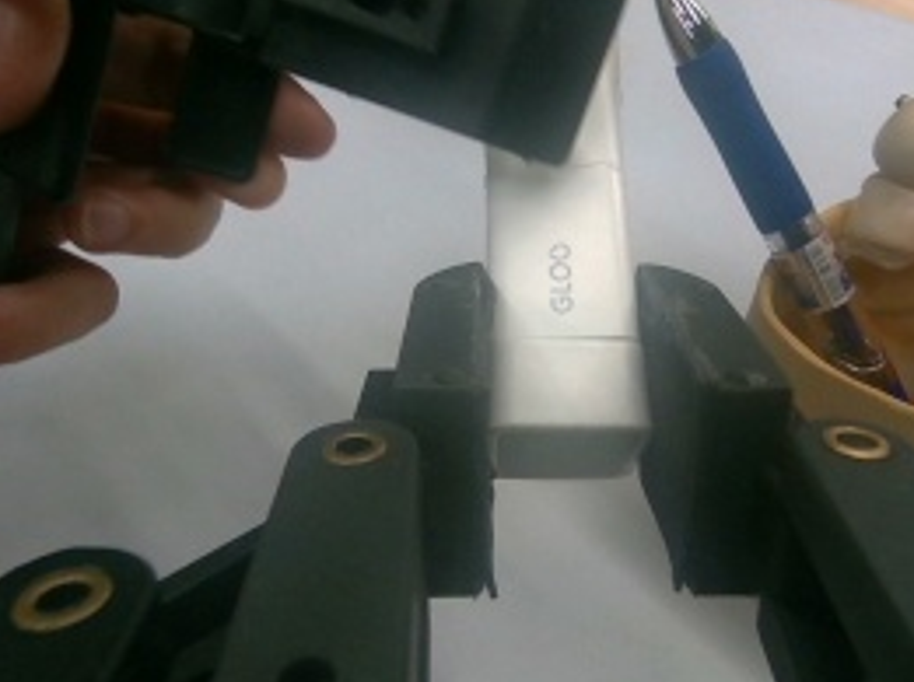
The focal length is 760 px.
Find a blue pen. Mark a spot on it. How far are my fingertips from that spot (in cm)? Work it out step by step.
Where the fingertips would meet: at (566, 379), depth ≈ 11.2 cm
Blue pen: at (712, 71), depth ≈ 14.3 cm
Forward = object depth − fingertip depth = 14.3 − 11.2 = 3.1 cm
Right of the fingertips ≈ 3.0 cm
Down from the fingertips ≈ -5.6 cm
Distance = √(forward² + right² + down²) = √(3.1² + 3.0² + (-5.6)²) = 7.1 cm
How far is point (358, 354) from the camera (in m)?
0.256
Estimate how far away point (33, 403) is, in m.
0.246
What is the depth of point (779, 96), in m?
0.369
